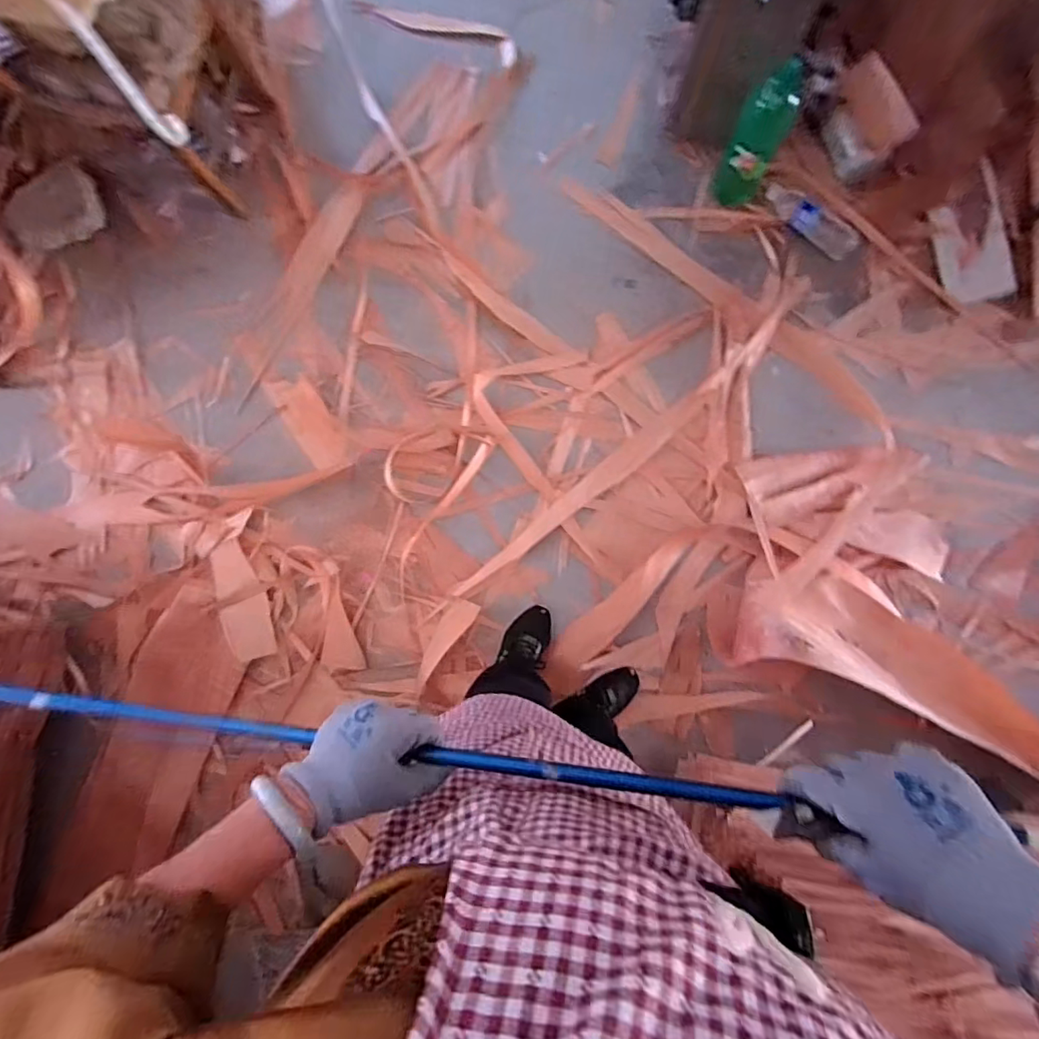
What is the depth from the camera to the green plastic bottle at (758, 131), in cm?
103.7
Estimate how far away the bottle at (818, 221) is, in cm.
115.3
